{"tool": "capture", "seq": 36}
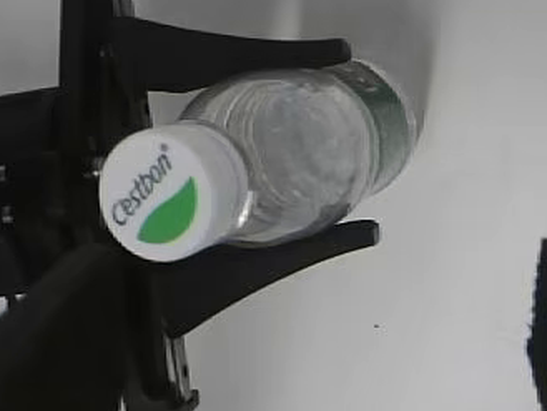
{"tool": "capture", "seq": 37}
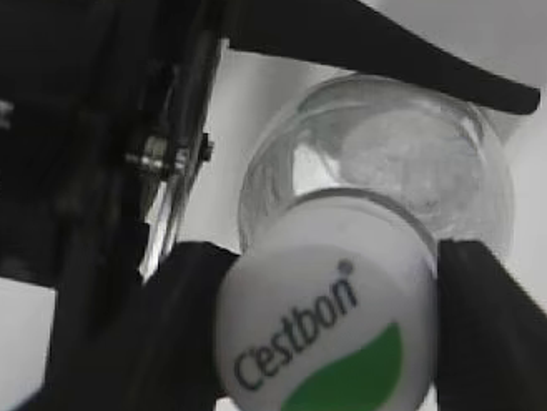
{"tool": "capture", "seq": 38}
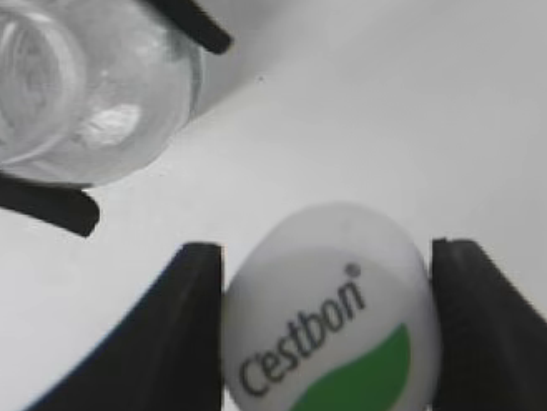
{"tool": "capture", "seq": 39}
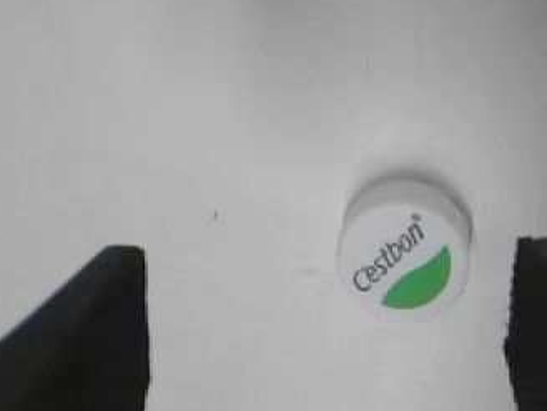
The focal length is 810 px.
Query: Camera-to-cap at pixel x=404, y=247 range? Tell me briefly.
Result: About 187 millimetres from the camera.
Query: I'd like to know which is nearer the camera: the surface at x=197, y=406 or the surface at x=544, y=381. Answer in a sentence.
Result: The nearer one is the surface at x=544, y=381.
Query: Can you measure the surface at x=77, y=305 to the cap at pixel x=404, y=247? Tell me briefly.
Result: Straight line: 101 millimetres.
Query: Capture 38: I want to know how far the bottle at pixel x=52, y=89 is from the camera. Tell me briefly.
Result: 154 millimetres from the camera.
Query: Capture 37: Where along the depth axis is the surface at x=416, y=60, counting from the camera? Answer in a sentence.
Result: It's 173 millimetres away.
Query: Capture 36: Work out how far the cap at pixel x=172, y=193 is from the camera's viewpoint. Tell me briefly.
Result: Somewhere near 194 millimetres.
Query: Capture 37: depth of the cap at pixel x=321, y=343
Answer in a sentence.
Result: I'd estimate 108 millimetres.
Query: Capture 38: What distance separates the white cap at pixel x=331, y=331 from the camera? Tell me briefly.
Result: 108 millimetres, roughly.
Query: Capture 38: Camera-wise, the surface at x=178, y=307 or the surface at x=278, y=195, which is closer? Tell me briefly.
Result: Looks like the surface at x=178, y=307.
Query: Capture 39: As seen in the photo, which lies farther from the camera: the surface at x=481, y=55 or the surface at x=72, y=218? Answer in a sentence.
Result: I think the surface at x=72, y=218.
